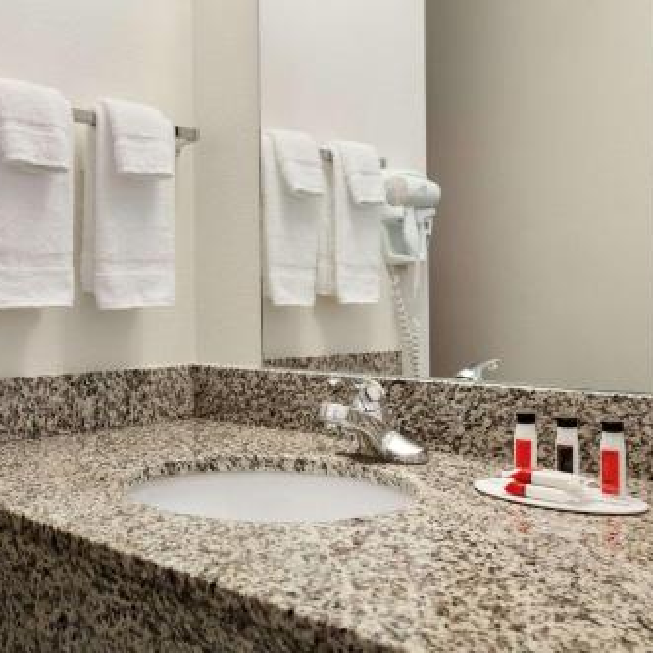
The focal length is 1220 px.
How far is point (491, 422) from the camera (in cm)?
152.4
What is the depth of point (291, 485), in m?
1.578
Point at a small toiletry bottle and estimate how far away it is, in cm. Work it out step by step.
Pixel: (612, 457)
Edges: (612, 420), (612, 495)
Size in pixels = 495 - 420 = 75 px
Real size ≈ 8.0 cm
Distance = focal length · real size / size in pixels = 1220 · 8.0 / 75 = 130.1 cm
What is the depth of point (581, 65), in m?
1.494
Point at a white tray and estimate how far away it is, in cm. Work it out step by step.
Pixel: (583, 506)
Edges: (473, 485), (648, 508)
Size in pixels = √((648 - 473)² + (508 - 485)²) = 177 px
Real size ≈ 18.6 cm
Distance = focal length · real size / size in pixels = 1220 · 18.6 / 177 = 128.2 cm
